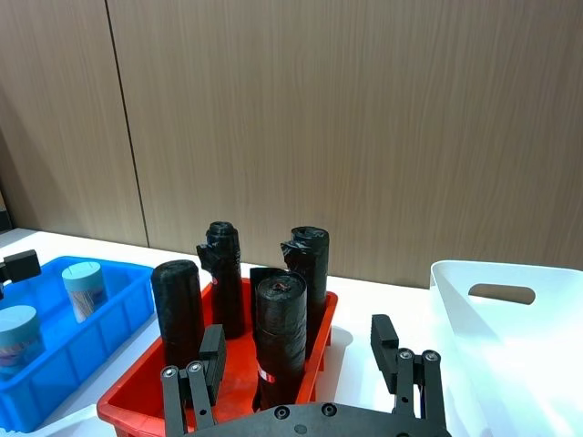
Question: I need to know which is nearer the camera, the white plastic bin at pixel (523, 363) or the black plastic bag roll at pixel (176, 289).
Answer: The black plastic bag roll.

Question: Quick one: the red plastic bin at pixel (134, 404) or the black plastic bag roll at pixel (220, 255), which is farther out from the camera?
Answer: The black plastic bag roll.

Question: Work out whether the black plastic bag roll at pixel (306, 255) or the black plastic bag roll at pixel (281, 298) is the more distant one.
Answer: The black plastic bag roll at pixel (306, 255).

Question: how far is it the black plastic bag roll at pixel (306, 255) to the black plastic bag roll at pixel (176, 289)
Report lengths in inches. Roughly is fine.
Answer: About 6 inches.

